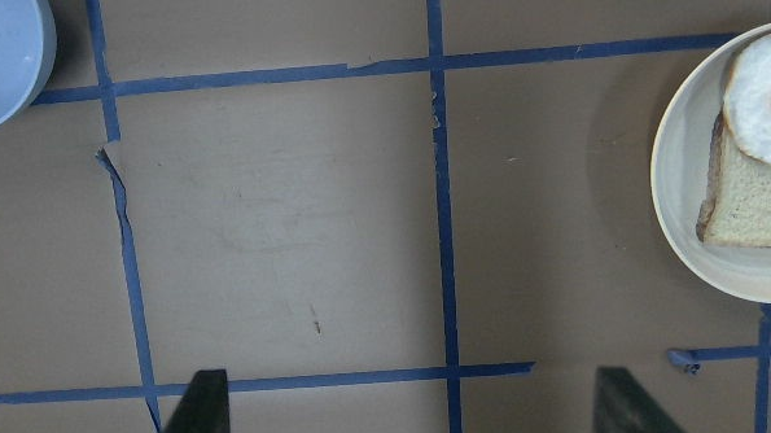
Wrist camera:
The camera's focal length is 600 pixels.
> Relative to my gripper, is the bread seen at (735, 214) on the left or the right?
Right.
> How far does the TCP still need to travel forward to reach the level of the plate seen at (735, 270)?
Roughly 279 millimetres.
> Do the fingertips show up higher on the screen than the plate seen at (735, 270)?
No.
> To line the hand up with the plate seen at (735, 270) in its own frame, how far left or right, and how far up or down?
261 millimetres to the right, 49 millimetres down.
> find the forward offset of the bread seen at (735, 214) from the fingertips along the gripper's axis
Roughly 270 millimetres.
